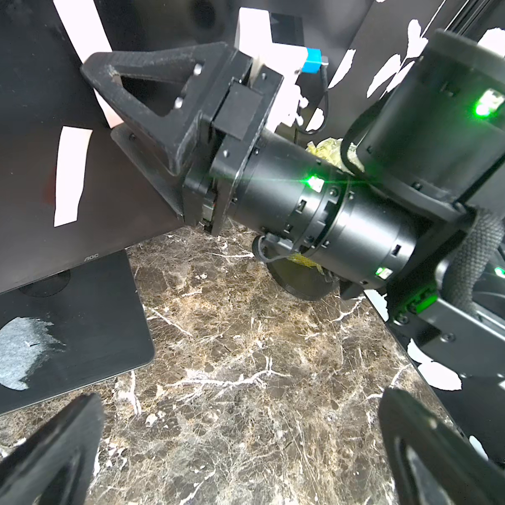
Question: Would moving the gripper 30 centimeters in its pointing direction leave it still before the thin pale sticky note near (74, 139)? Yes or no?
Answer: No.

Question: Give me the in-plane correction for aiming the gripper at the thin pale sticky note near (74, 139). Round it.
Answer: Left 11 centimeters, up 6 centimeters.

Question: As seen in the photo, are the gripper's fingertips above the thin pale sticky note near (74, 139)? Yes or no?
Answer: No.

